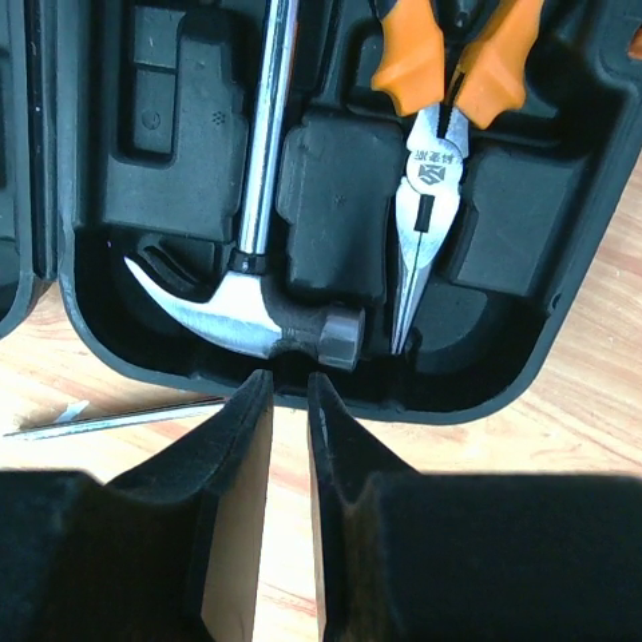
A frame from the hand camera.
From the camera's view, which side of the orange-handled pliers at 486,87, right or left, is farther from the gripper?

right

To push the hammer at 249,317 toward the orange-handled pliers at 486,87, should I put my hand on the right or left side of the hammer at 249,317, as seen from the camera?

left

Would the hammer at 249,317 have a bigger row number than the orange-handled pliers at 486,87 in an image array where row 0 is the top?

yes

